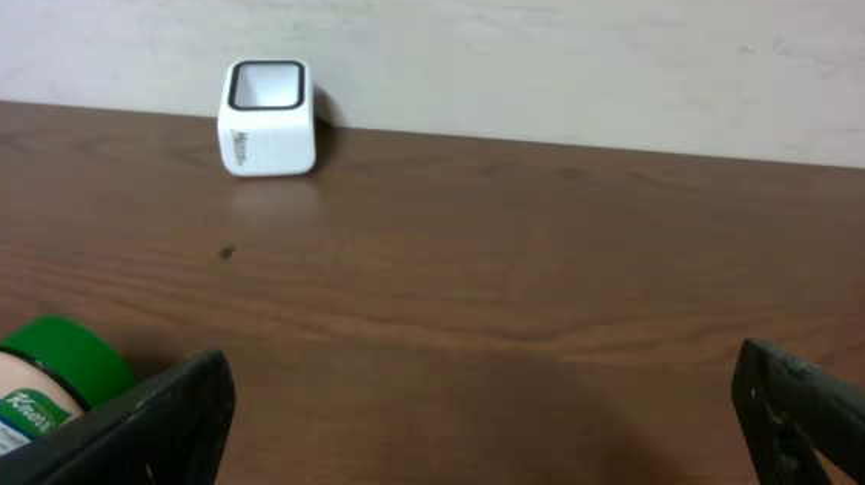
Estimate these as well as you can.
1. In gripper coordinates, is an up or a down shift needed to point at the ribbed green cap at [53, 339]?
down
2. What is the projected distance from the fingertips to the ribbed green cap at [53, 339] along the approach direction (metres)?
0.105
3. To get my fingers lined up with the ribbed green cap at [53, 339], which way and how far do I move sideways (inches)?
7.5 left
